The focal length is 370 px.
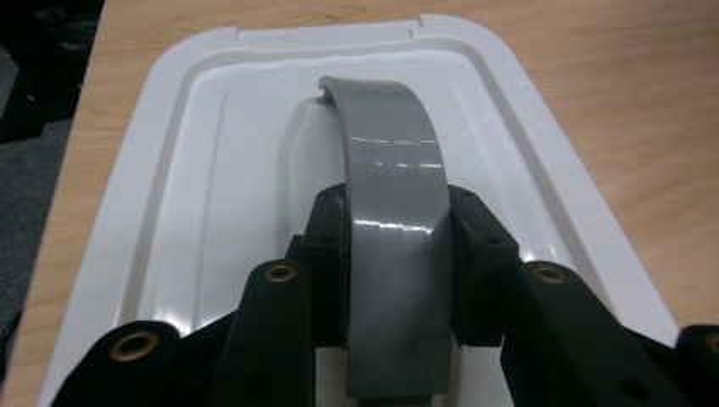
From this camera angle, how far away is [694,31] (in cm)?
19.7

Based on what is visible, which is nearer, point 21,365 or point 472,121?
point 21,365

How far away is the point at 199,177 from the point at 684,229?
19.6 cm

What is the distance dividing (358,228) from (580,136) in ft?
0.43

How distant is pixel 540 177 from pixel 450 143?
4.0 centimetres

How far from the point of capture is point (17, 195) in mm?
854

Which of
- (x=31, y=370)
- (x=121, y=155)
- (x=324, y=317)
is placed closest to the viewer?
(x=324, y=317)

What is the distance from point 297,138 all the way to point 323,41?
2.71 inches

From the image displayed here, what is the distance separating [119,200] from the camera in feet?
0.49

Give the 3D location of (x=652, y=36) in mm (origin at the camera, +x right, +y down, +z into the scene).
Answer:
(157, -90, 196)

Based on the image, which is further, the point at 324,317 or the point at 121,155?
the point at 121,155

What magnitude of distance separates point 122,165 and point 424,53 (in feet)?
0.51

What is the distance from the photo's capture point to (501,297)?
3.01 inches

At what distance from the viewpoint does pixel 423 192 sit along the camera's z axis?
89 mm

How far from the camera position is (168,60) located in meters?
0.20

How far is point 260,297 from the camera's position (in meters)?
0.07

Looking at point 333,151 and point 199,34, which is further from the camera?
point 199,34

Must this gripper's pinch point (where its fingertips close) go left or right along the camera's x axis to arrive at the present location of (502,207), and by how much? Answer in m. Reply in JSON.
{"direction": "right", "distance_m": 0.048}

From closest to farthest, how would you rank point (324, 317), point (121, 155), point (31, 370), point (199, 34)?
point (324, 317), point (31, 370), point (121, 155), point (199, 34)

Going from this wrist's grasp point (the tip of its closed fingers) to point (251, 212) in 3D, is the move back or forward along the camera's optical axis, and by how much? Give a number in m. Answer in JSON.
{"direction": "forward", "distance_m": 0.037}

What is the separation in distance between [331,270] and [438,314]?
0.03 metres

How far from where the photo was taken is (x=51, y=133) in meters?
0.95

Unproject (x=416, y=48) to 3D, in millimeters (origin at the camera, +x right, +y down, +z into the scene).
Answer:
(31, -85, 200)

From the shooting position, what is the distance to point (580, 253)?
5.34 inches

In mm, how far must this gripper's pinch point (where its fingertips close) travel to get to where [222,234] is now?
72

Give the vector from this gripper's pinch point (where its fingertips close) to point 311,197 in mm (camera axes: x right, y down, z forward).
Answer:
(-30, -10, 38)

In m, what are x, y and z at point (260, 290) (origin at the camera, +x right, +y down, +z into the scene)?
(-0.018, 0.016, 0.067)
